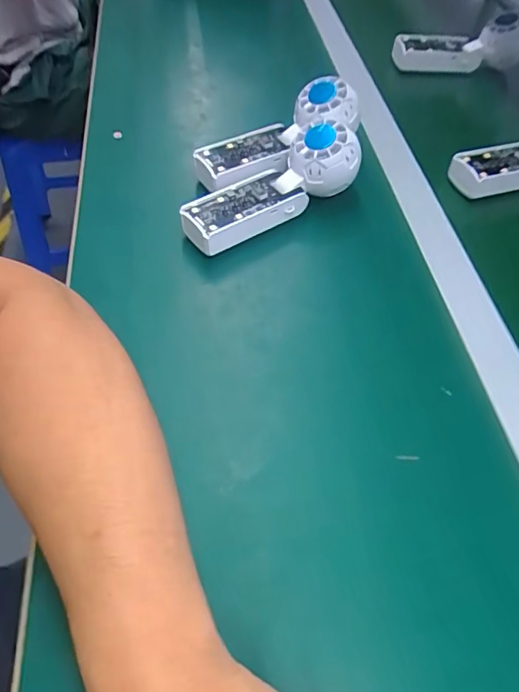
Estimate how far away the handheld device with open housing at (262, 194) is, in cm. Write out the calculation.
Endpoints: (190, 242), (357, 136)
Actual span ≈ 17.0 cm
Span in pixels = √((357 − 190)² + (242 − 136)²) = 198 px
Focal length ≈ 490 px
Distance = focal length × actual span / span in pixels = 490 × 17.0 / 198 = 42.1 cm
